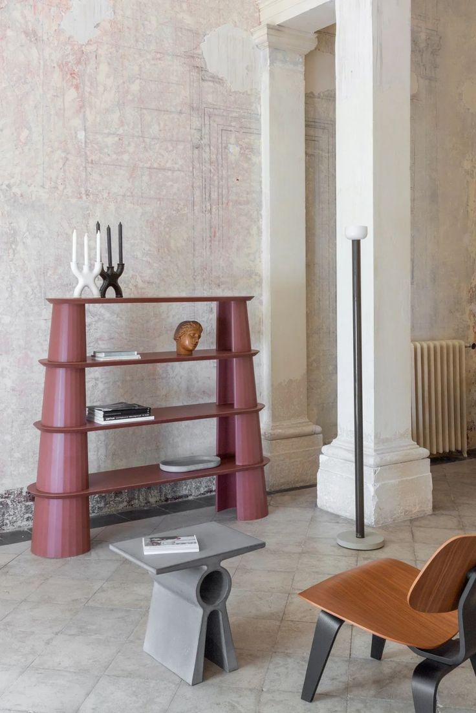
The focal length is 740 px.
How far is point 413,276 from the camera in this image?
256 inches

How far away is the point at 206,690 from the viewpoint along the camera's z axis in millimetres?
2750

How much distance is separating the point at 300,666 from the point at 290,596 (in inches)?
26.9

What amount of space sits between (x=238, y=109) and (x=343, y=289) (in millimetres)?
1685

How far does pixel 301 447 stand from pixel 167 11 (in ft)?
10.9

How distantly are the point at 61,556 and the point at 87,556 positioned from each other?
14 centimetres

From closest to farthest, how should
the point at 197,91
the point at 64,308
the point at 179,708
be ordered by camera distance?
1. the point at 179,708
2. the point at 64,308
3. the point at 197,91

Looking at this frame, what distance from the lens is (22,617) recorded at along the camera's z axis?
342 centimetres

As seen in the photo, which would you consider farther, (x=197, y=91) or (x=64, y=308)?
(x=197, y=91)

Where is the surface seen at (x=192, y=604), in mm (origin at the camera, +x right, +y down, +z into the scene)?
(-174, 949, 2824)

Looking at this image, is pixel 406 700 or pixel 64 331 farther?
pixel 64 331

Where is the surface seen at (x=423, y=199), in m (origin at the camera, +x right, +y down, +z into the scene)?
(1.63, -1.38, 6.50)

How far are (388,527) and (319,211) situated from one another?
2.65m

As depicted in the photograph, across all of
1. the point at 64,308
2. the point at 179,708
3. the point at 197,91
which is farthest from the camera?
the point at 197,91

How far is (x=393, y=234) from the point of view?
15.6 feet

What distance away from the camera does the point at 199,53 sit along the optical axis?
17.4 ft

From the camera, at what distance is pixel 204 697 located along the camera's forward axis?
2701mm

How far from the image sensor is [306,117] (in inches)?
233

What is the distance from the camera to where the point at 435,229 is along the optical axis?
6.61 metres

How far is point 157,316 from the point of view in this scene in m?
5.20

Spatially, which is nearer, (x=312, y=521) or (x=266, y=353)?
(x=312, y=521)

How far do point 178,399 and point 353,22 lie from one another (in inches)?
110

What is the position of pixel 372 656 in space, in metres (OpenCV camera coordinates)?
(0.54, 1.21, 2.97)
